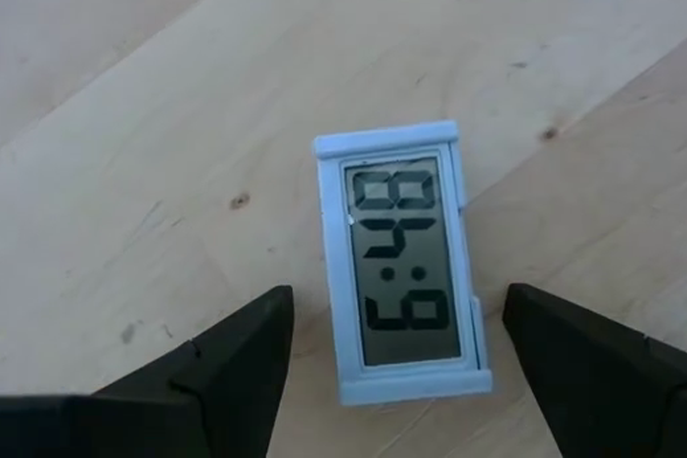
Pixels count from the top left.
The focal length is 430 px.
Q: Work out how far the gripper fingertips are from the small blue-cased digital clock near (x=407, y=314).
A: 1.4 cm.
